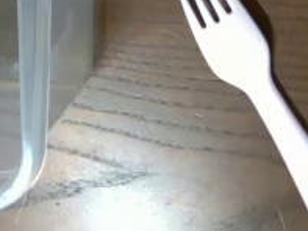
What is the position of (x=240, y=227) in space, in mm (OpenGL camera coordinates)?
(41, -52, -243)

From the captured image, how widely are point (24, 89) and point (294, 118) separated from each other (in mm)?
128

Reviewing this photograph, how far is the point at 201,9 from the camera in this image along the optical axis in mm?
213

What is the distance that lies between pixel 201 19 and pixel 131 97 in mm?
48

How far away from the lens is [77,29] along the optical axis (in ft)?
0.743

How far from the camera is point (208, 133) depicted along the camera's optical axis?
232 millimetres

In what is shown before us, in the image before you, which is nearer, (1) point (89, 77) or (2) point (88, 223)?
(1) point (89, 77)

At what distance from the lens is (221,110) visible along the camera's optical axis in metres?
0.228

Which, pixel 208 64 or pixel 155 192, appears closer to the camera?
pixel 208 64

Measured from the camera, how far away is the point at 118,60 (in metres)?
0.228

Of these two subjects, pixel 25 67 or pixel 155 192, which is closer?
pixel 25 67

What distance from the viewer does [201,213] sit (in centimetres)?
24.4

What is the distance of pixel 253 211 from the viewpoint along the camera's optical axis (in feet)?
0.787

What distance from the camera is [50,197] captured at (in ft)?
0.833

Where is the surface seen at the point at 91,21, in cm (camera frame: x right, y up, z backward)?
(-2.8, 4.2, -22.5)

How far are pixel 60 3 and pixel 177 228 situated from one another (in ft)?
0.391

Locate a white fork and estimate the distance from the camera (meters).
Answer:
[280, 122], 0.224 meters
